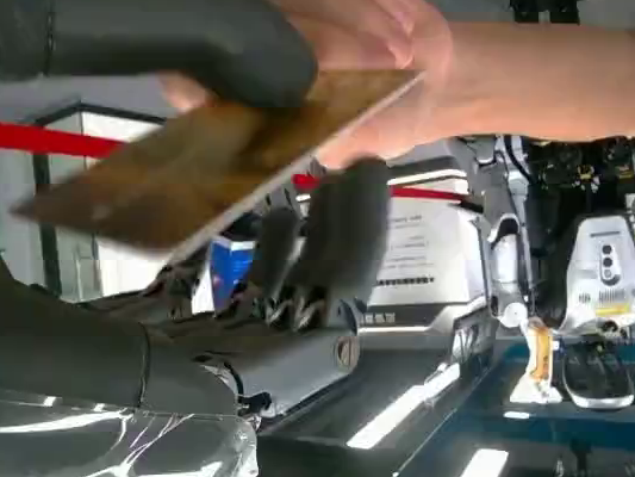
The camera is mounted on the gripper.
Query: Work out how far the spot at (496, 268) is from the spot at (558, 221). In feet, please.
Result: 0.9 feet
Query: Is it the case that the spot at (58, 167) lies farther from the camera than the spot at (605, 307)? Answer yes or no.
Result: Yes
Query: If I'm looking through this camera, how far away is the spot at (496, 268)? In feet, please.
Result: 5.9 feet
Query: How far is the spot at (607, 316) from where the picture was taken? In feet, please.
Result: 5.5 feet
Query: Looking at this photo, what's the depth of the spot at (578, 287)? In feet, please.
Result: 5.5 feet
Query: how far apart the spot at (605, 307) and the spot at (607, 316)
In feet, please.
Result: 0.1 feet
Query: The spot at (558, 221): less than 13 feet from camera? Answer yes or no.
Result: Yes
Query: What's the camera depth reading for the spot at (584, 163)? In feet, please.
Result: 5.7 feet
